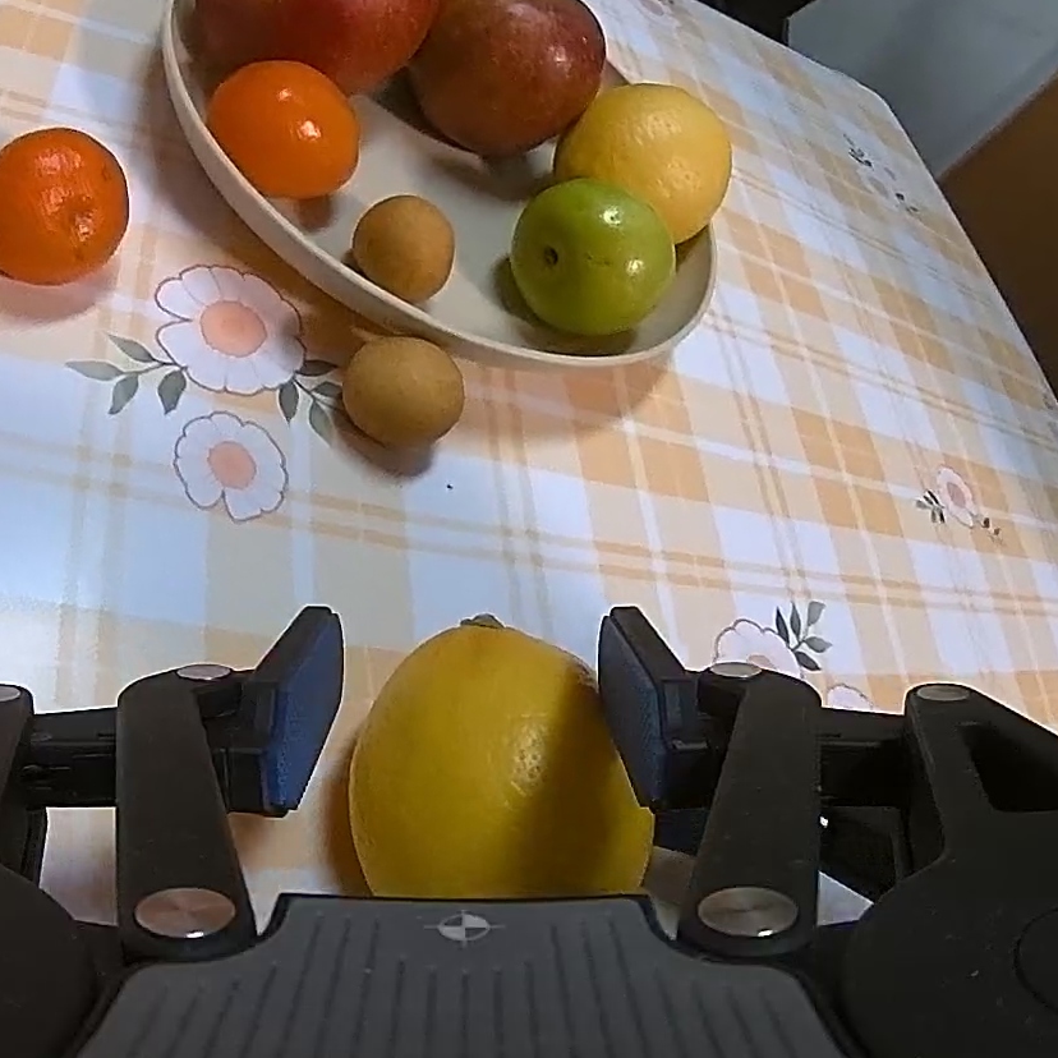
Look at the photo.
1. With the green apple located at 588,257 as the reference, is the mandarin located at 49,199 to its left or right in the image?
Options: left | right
left
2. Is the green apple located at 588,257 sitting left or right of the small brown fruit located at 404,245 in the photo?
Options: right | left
right
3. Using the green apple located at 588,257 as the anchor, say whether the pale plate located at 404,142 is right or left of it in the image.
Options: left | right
left
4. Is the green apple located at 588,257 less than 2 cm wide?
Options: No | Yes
No
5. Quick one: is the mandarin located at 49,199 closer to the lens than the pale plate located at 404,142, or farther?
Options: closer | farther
closer
